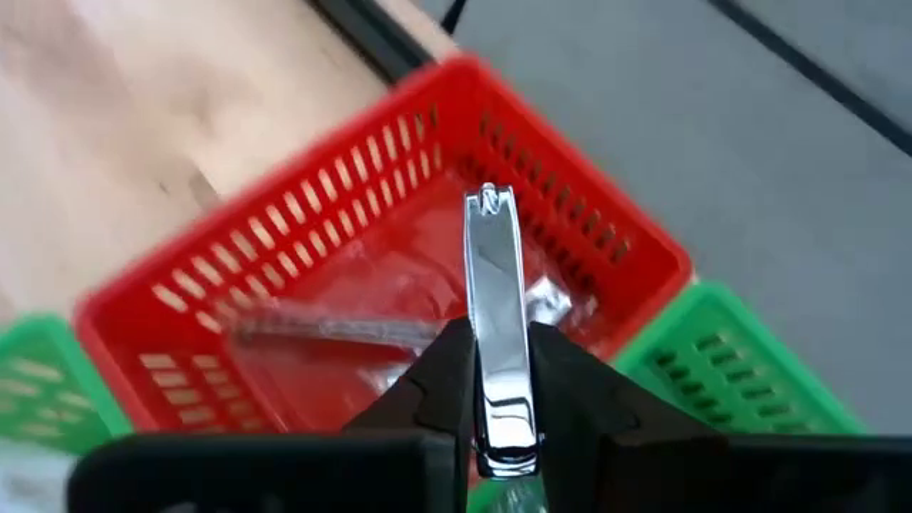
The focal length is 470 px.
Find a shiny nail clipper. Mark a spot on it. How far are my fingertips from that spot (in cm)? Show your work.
Where the fingertips would meet: at (502, 337), depth ≈ 10.9 cm
Shiny nail clipper: at (495, 335), depth ≈ 9.6 cm
Ahead = object depth - fingertip depth = 9.6 - 10.9 = -1.3 cm
Right of the fingertips ≈ -0.3 cm
Down from the fingertips ≈ -0.3 cm
Distance = √(ahead² + right² + down²) = √((-1.3)² + (-0.3)² + (-0.3)²) = 1.4 cm
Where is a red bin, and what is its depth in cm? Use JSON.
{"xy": [599, 235], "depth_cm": 16.7}
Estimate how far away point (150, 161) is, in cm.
21.1
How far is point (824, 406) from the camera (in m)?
0.134
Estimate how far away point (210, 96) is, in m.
0.225
